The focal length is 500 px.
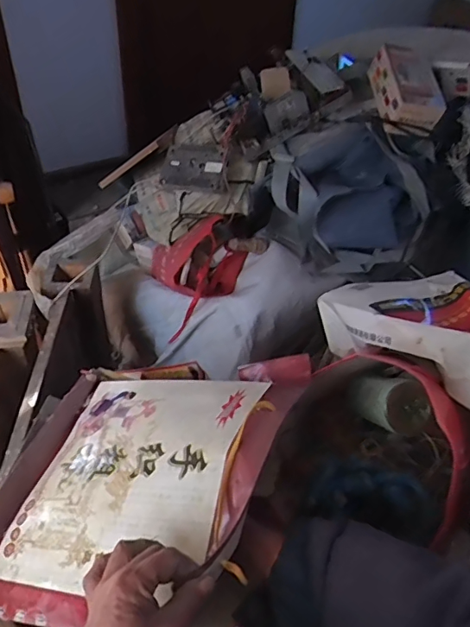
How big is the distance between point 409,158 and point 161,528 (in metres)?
1.05

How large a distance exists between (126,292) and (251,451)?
3.692 ft

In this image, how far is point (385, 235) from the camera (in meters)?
1.21

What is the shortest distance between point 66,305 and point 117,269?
1.803ft

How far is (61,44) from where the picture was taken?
181.9cm

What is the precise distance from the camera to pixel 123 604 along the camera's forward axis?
0.37m

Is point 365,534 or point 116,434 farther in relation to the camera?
point 116,434

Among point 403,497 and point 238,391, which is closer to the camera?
point 403,497

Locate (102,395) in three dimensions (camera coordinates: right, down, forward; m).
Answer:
(-0.197, 0.123, 0.744)

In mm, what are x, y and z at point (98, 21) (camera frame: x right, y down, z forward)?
(-468, -1007, 1724)

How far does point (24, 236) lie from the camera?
207.5 cm

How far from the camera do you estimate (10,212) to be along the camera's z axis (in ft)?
6.60

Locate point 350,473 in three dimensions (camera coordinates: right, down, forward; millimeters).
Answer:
(134, 187, 583)

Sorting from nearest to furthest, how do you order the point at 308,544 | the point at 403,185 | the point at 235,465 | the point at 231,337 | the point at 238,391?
1. the point at 308,544
2. the point at 235,465
3. the point at 238,391
4. the point at 403,185
5. the point at 231,337

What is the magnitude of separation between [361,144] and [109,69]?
3.700 ft

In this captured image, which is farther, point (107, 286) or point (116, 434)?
point (107, 286)

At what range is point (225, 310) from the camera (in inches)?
52.88

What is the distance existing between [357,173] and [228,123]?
350 millimetres

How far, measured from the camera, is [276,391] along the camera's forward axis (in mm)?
603

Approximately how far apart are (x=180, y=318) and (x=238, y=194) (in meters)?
0.37

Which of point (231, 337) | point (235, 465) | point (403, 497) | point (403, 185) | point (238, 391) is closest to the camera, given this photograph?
point (235, 465)

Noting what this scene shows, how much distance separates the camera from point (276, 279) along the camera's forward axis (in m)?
1.33

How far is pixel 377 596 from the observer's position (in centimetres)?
38.6
